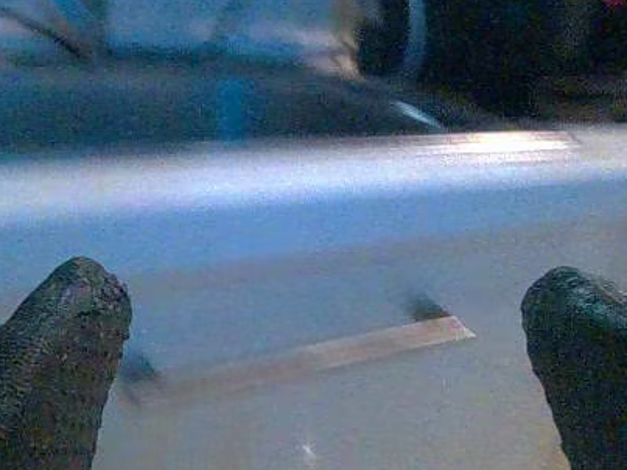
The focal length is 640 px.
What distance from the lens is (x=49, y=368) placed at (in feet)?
0.231

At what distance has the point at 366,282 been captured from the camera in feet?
1.097

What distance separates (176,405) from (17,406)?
25.0cm

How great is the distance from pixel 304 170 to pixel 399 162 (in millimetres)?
62

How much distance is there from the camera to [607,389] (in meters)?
0.079

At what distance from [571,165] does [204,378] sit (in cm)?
25.7

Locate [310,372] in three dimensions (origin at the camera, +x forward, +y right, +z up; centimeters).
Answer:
(33.7, -0.2, -7.4)

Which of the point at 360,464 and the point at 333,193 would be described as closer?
the point at 333,193

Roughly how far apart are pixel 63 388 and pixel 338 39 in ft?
2.782

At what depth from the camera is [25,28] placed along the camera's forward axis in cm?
65.5

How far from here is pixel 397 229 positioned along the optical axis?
0.331 metres

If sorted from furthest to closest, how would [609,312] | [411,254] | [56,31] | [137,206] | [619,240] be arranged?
[56,31] > [619,240] > [411,254] > [137,206] > [609,312]

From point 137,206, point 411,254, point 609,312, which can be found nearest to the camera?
point 609,312

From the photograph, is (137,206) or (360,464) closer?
(137,206)

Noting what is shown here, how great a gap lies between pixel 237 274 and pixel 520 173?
18.3 centimetres

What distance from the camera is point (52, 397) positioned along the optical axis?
0.070 meters

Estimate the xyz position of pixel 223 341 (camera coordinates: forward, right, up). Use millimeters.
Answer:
(300, -44, -52)

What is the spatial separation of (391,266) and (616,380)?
0.861ft

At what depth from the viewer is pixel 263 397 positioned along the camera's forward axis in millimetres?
330

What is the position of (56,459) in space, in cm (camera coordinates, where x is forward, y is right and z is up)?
(7.2, -3.0, -2.7)

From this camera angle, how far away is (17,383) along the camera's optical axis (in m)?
0.065

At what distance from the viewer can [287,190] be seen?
29.3 centimetres

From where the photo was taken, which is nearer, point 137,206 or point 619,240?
point 137,206
